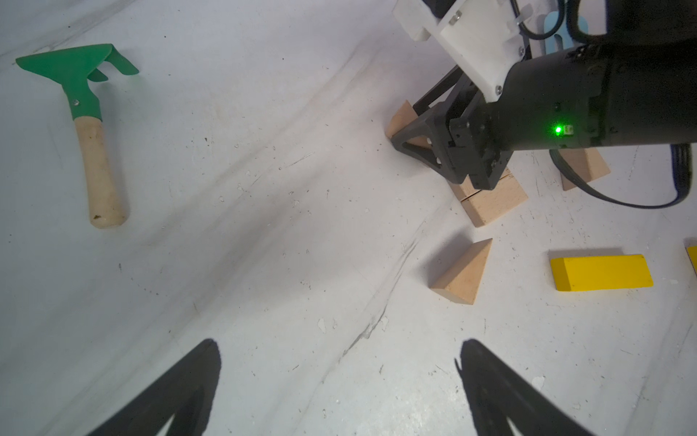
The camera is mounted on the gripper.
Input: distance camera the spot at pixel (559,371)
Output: 22.3 cm
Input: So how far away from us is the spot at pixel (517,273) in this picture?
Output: 24.2 cm
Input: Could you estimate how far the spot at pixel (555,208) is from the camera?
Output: 26.5 cm
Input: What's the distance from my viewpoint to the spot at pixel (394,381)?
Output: 20.7 cm
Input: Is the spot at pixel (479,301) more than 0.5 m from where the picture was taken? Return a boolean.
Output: False
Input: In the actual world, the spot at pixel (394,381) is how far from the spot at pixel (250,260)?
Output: 15.8 cm
